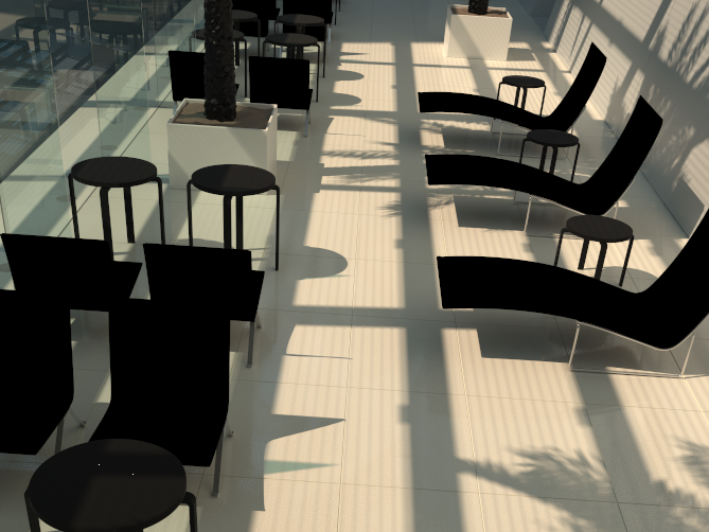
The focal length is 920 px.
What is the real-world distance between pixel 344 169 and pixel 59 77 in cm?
336

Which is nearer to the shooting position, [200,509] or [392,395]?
[200,509]

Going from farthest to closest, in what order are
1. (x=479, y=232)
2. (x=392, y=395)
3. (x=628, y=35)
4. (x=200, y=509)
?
(x=628, y=35) → (x=479, y=232) → (x=392, y=395) → (x=200, y=509)

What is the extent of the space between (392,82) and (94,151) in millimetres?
6160

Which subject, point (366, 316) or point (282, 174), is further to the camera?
point (282, 174)

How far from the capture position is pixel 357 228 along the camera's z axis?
9.17m

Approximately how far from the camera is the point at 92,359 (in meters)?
6.50

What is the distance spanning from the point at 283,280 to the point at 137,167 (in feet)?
4.87

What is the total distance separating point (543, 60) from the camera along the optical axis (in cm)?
1682

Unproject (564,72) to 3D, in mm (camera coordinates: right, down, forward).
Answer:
(3388, -3024, 16074)

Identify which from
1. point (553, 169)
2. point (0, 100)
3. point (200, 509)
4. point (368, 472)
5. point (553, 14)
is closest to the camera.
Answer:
point (200, 509)

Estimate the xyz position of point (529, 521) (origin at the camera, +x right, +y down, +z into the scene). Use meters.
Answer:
(1.00, 1.43, 5.10)

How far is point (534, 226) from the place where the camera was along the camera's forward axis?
9.51m

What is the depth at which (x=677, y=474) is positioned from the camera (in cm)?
564

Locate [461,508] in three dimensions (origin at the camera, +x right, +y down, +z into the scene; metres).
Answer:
(0.62, 1.37, 5.18)

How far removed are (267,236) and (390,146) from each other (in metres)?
3.32

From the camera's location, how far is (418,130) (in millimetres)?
12396

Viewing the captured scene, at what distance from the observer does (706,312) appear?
259 inches

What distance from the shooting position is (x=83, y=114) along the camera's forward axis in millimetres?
9269

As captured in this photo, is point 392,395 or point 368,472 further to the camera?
point 392,395

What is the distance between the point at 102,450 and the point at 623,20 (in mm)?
11778

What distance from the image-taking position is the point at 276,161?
1068 cm

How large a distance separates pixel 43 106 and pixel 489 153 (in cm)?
615
